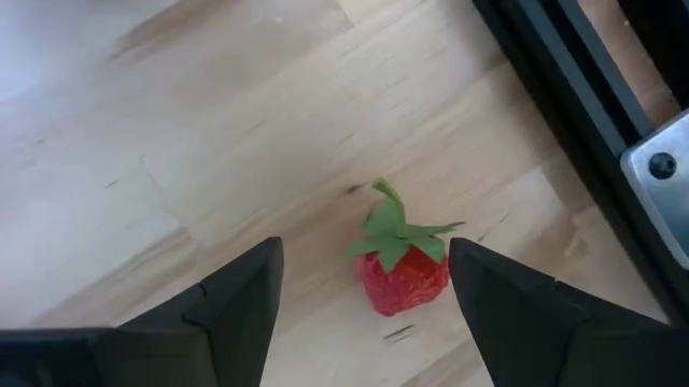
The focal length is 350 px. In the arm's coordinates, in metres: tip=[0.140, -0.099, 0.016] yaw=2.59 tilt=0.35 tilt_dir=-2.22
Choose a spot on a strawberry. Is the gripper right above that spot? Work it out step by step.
Strawberry: pixel (404, 275)
Going straight down, the gripper lands at: (368, 241)
Error right in the picture ≈ 0.012 m
Error up in the picture ≈ -0.010 m
Picture right, in the arm's axes = (cos(yaw), sin(yaw)) = (cos(2.59), sin(2.59)) = (-0.852, 0.524)
Picture up, in the arm's axes = (-sin(yaw), cos(yaw)) = (-0.524, -0.852)
Move = error right × picture right + error up × picture up = 0.012 × (-0.852, 0.524) + (-0.010) × (-0.524, -0.852) = (-0.005, 0.015) m
New position = tip + move = (0.140, -0.099) + (-0.005, 0.015) = (0.135, -0.084) m
Distance to move = √((-0.005)² + 0.015²) = 0.016 m
Lined up (within 0.02 m)? 0.016 < 0.02, so yes
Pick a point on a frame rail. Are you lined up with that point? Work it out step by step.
Frame rail: pixel (576, 95)
Going straight down, the gripper lands at: (368, 241)
Error right in the picture ≈ 0.075 m
Error up in the picture ≈ 0.054 m
Picture right, in the arm's axes = (cos(yaw), sin(yaw)) = (cos(2.59), sin(2.59)) = (-0.852, 0.524)
Picture up, in the arm's axes = (-sin(yaw), cos(yaw)) = (-0.524, -0.852)
Move = error right × picture right + error up × picture up = 0.075 × (-0.852, 0.524) + 0.054 × (-0.524, -0.852) = (-0.092, -0.007) m
New position = tip + move = (0.140, -0.099) + (-0.092, -0.007) = (0.048, -0.106) m
Distance to move = √((-0.092)² + (-0.007)²) = 0.092 m
Lined up (within 0.02 m)? 0.092 ≥ 0.02, so no
